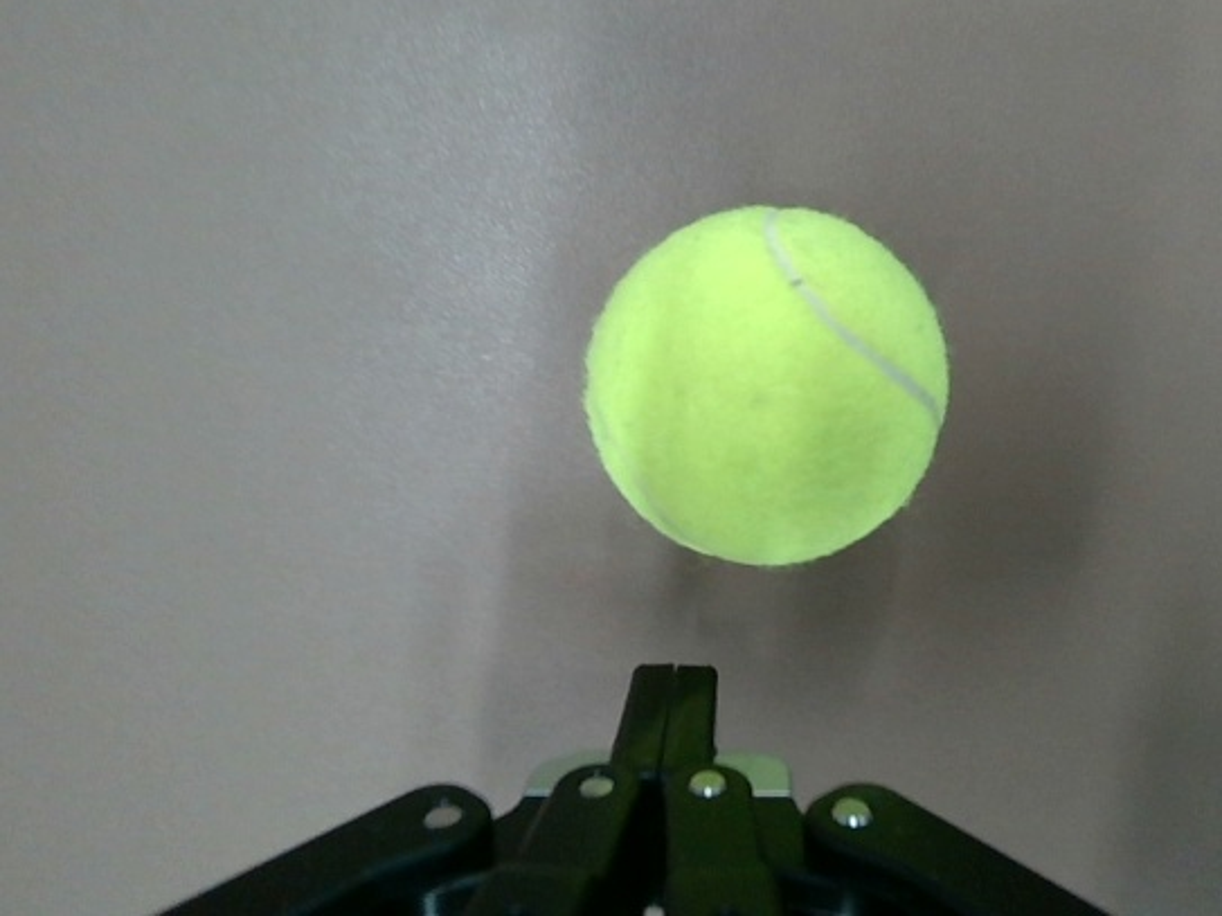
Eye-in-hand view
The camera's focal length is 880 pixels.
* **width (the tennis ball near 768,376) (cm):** 5.9
